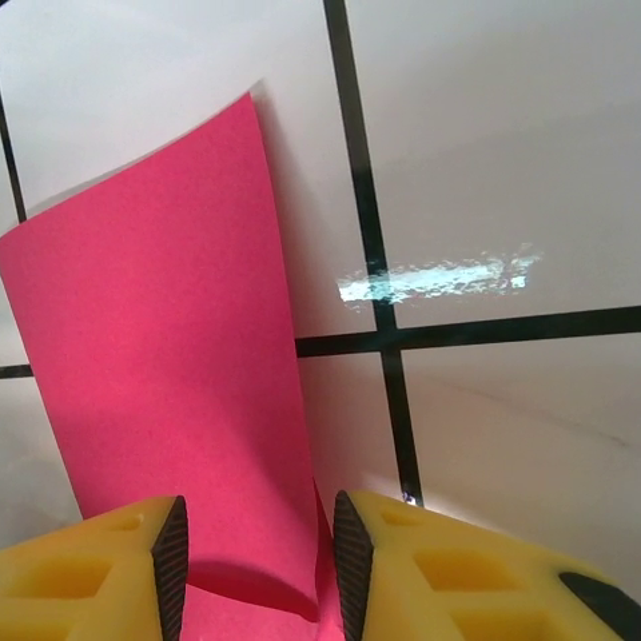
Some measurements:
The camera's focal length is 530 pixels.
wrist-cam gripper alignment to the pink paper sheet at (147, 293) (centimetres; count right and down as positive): (-3, -2)
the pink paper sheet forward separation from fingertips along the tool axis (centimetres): 5
